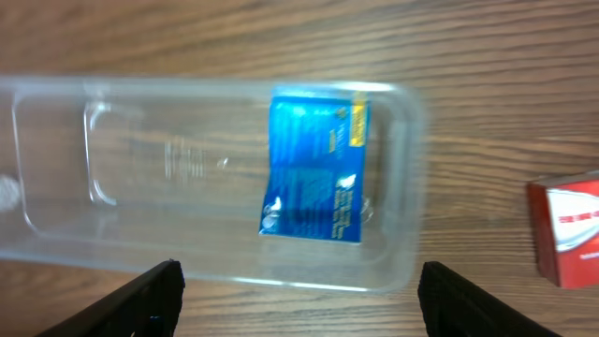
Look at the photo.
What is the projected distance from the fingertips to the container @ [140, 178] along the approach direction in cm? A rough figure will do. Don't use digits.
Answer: twenty-one centimetres
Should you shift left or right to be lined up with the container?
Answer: left
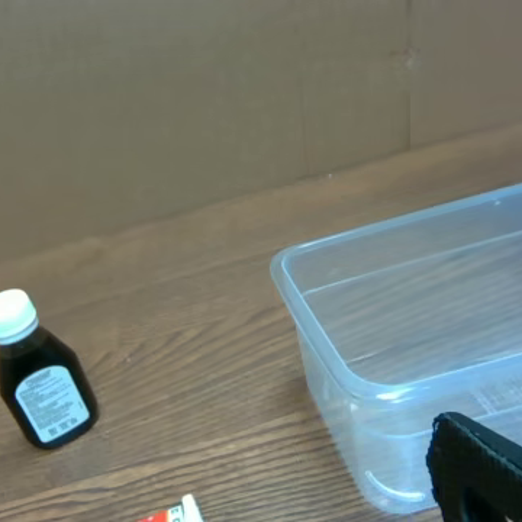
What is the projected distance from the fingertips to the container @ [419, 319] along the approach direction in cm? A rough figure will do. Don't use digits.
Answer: twenty-two centimetres
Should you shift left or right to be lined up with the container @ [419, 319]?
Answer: right
